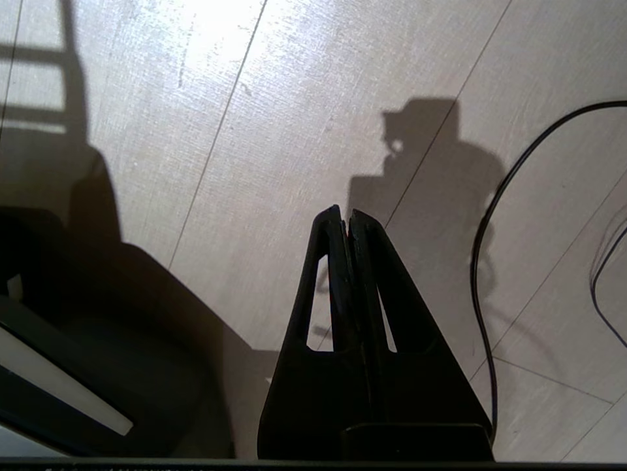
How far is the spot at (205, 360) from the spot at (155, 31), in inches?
Roughly 14.6 inches.
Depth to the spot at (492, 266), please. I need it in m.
Roughly 0.480 metres.
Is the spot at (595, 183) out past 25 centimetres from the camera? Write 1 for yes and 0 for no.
1
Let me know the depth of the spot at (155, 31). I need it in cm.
Roughly 38.4 centimetres.
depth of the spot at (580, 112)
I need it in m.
Roughly 0.410 metres.
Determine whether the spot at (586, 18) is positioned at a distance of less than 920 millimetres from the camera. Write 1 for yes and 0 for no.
1
